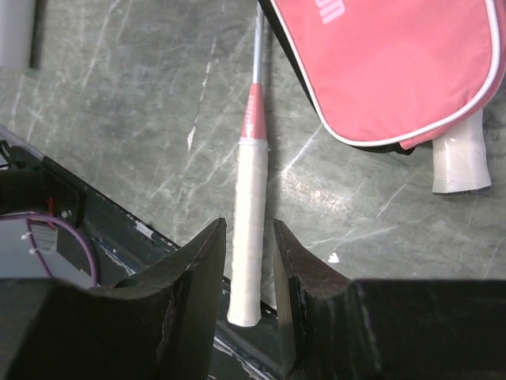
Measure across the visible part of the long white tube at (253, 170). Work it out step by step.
Real size: about 25.0 cm
Opposite edges: (243, 326), (263, 27)
Size in the image = sqrt((263 - 243)^2 + (326 - 27)^2) = 300 px
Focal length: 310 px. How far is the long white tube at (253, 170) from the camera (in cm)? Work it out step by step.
Distance = focal length * real size / size in the image = 310 * 25.0 / 300 = 25.8 cm
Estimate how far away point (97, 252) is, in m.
0.410
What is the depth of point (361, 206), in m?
0.234
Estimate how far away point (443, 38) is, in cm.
15.9
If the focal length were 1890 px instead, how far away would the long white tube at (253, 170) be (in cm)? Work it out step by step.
Distance = focal length * real size / size in the image = 1890 * 25.0 / 300 = 157.5 cm
